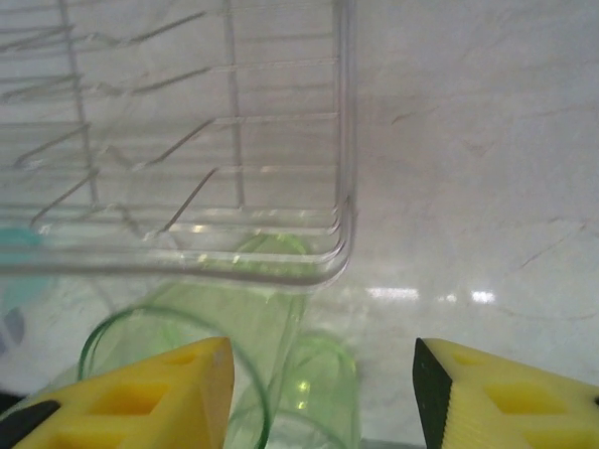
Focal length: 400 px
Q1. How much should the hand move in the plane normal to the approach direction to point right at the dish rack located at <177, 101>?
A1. Left: 9.9 cm, up: 1.9 cm.

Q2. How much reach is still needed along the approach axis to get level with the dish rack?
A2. ~20.9 cm.

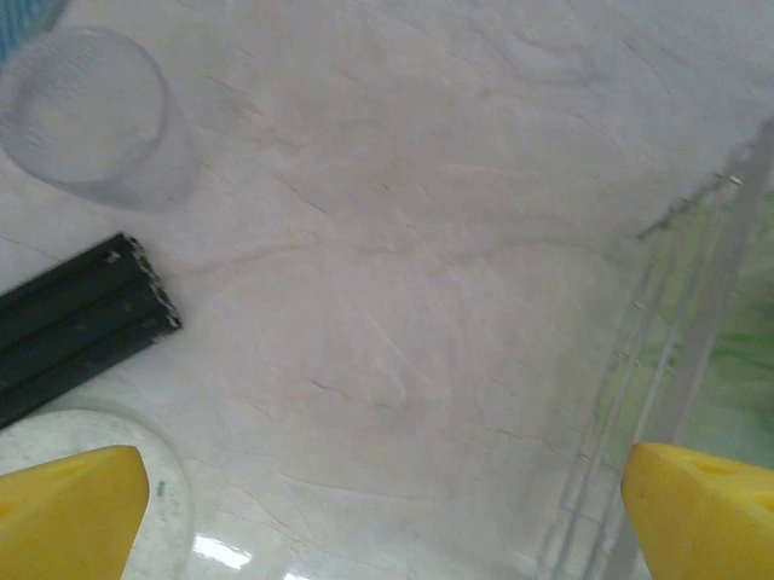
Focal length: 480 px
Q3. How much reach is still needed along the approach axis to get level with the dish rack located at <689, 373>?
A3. ~7.4 cm.

